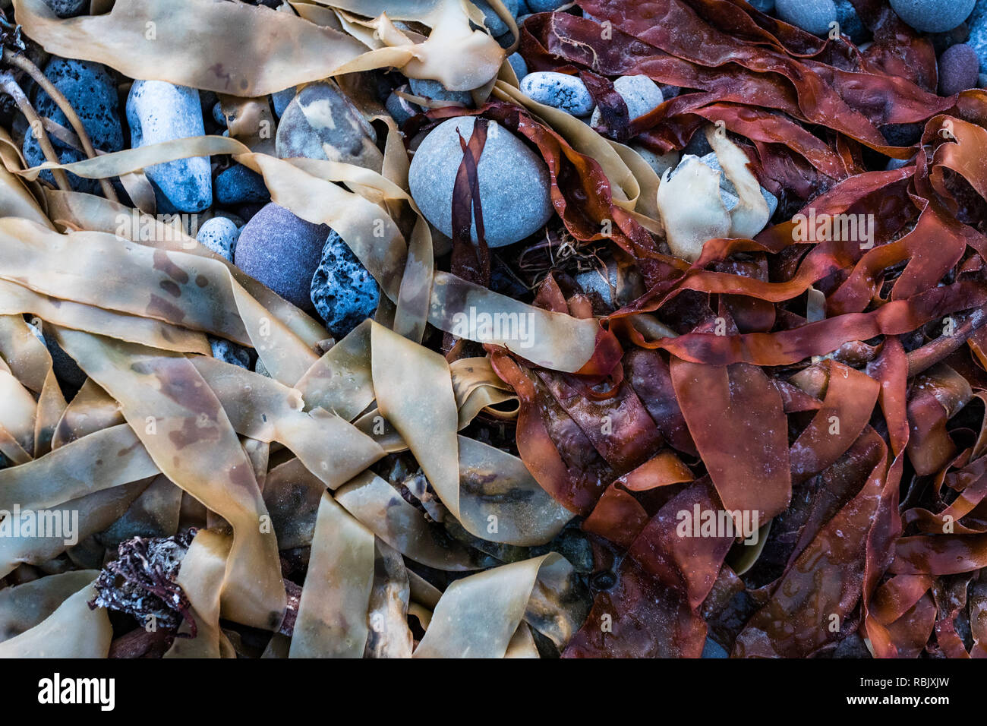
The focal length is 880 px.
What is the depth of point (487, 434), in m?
0.543
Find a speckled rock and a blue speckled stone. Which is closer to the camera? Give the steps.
Speckled rock: pixel (496, 181), depth ≈ 54.0 cm
Blue speckled stone: pixel (88, 108), depth ≈ 60.0 cm
Depths: 54.0 < 60.0
Closer: speckled rock
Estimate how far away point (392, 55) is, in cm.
57.9
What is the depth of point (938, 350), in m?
0.530
